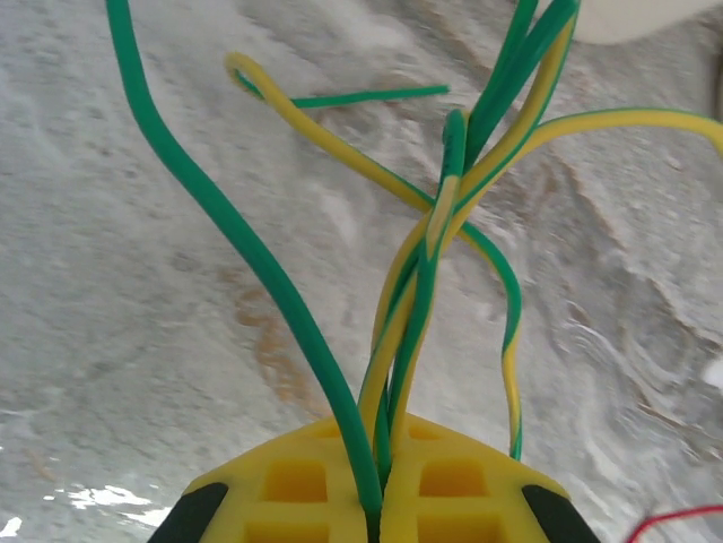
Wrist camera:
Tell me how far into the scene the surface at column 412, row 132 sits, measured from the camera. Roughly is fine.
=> around 15 cm
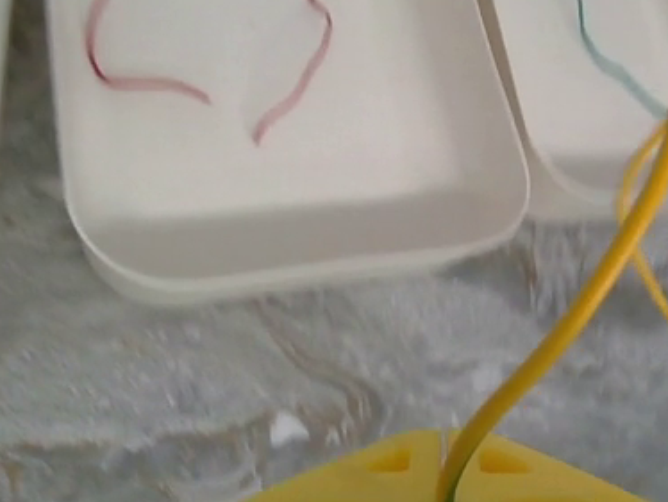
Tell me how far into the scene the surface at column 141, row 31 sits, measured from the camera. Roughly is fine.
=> around 45 cm
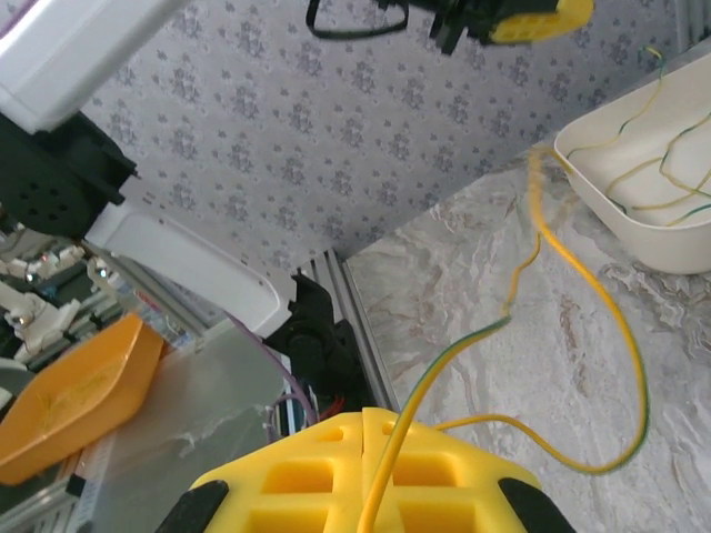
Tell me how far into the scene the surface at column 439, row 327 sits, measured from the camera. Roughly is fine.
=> around 54 cm
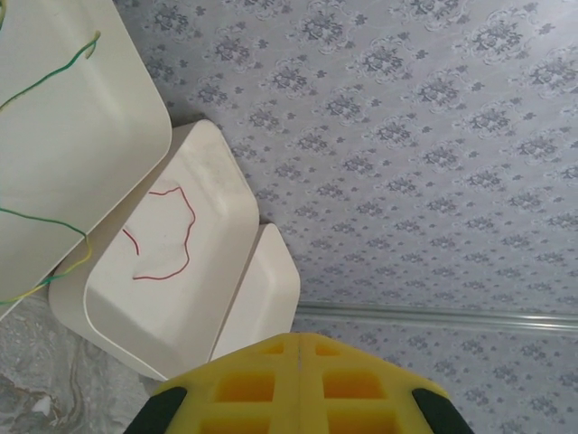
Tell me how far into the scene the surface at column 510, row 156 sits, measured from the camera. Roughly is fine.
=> around 53 cm
